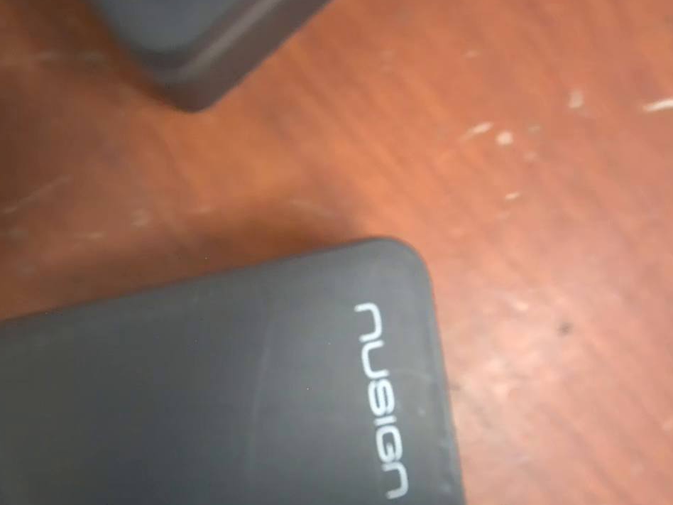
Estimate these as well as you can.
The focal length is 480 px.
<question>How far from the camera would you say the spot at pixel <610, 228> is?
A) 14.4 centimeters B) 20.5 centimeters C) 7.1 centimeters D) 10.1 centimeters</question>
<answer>D</answer>
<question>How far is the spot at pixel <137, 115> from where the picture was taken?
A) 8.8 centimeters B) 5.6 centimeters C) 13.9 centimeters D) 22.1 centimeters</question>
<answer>A</answer>
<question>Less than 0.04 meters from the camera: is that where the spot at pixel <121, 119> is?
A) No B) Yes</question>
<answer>A</answer>
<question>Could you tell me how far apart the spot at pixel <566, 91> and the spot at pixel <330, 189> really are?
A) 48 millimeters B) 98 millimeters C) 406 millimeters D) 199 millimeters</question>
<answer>A</answer>
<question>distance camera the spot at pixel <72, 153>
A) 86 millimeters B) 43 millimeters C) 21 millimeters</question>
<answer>A</answer>
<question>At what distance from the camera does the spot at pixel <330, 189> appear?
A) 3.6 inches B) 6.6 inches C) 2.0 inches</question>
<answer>A</answer>
